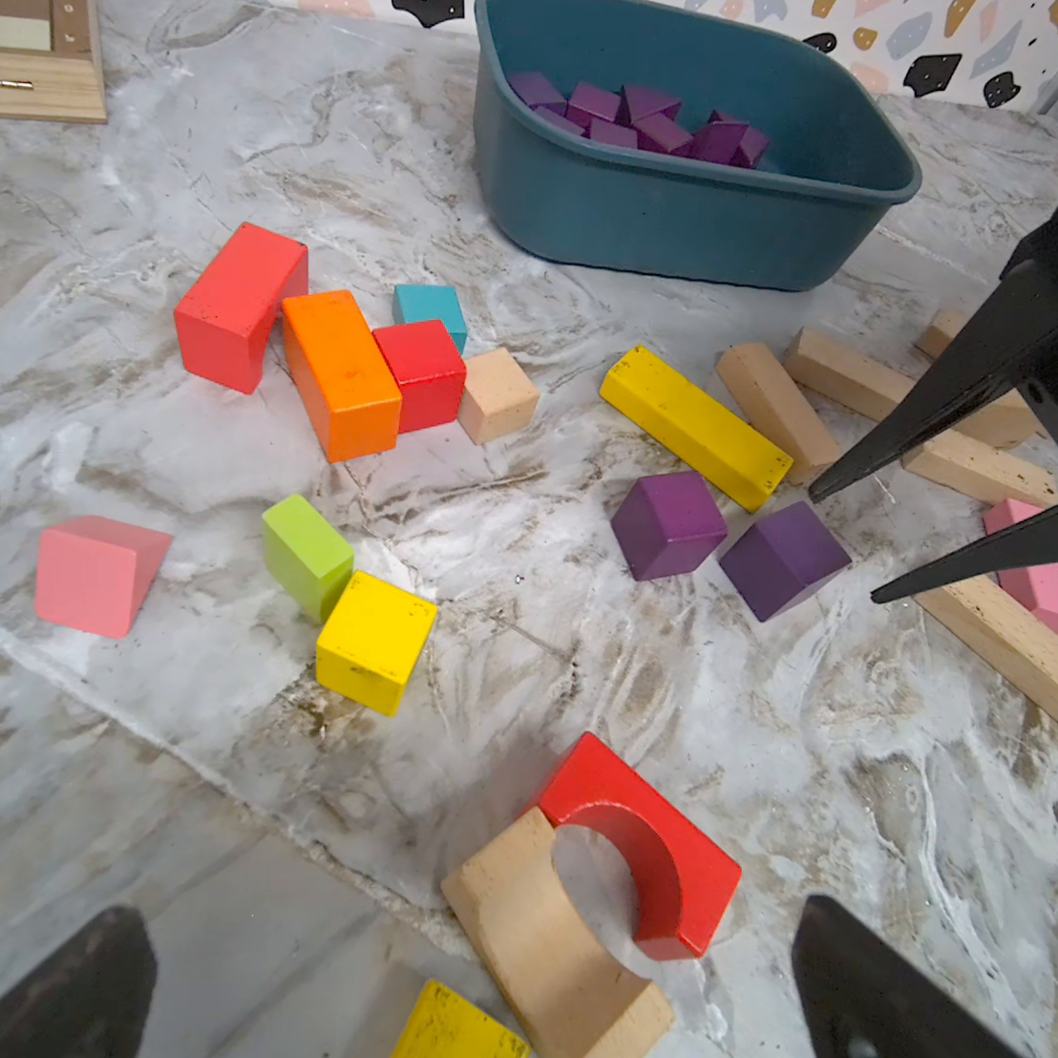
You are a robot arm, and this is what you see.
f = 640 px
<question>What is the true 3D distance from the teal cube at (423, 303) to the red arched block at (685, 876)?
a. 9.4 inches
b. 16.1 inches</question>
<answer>a</answer>
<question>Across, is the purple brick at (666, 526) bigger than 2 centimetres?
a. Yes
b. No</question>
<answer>a</answer>
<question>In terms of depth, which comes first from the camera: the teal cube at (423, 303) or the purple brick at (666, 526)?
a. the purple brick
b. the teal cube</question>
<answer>a</answer>
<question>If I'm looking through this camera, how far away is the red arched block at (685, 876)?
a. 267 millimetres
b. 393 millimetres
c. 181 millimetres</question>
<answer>c</answer>
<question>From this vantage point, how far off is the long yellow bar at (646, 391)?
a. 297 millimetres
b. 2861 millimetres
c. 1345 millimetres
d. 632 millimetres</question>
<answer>a</answer>
